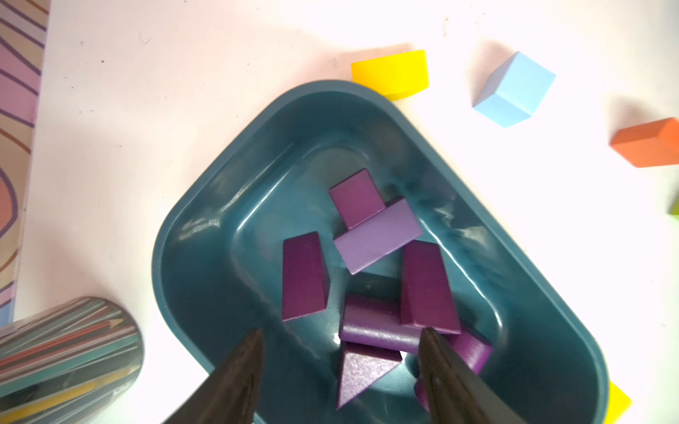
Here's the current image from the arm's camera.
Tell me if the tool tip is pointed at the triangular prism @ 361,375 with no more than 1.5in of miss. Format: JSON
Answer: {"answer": false}
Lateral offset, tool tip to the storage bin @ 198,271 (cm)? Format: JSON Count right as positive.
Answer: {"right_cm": -9.5}
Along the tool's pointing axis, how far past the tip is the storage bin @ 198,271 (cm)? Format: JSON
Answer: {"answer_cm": 6.0}
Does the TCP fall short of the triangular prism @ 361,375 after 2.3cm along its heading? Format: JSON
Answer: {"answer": true}
